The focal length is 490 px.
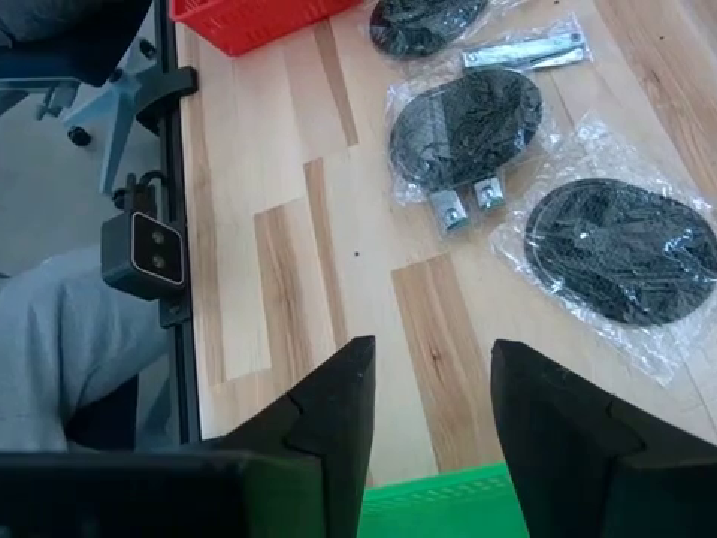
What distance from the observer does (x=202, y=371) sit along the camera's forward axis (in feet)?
1.058

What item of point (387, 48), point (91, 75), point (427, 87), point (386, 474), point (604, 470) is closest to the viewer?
point (604, 470)

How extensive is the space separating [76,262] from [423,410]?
629 mm

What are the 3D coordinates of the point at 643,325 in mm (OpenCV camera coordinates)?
(146, 29, 238)

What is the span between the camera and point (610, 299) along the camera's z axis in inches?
9.73

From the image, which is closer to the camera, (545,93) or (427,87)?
(545,93)

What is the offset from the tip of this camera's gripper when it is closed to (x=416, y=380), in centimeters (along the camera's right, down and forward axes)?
(1.5, 4.4, 16.4)

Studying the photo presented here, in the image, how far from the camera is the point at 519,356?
91 mm

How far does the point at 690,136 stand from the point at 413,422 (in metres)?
0.225

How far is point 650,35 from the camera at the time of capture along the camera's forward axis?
11.48 inches

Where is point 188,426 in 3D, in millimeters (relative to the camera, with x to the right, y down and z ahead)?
(-107, 100, 312)

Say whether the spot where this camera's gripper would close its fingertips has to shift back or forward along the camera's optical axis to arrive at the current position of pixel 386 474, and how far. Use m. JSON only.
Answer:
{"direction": "forward", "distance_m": 0.152}

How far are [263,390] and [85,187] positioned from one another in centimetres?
168.2

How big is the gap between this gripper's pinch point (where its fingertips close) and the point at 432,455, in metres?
0.169

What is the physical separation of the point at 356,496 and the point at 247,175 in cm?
31.3

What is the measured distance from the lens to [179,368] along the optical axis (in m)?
0.329

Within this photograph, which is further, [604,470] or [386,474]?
[386,474]

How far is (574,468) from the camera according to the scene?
0.066 meters

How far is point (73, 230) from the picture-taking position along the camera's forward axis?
1646 mm

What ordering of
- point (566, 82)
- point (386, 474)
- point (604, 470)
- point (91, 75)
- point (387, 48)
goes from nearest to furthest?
point (604, 470) < point (386, 474) < point (566, 82) < point (387, 48) < point (91, 75)

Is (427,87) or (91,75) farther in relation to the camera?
(91,75)

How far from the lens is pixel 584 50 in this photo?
30.4 cm

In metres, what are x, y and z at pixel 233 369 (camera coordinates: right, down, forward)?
(-0.079, 0.064, 0.314)

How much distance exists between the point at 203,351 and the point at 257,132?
169mm

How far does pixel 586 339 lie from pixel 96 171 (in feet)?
5.961

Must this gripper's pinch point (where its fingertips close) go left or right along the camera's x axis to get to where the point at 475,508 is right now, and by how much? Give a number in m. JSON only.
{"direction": "right", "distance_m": 0.041}

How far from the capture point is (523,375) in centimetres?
8.3
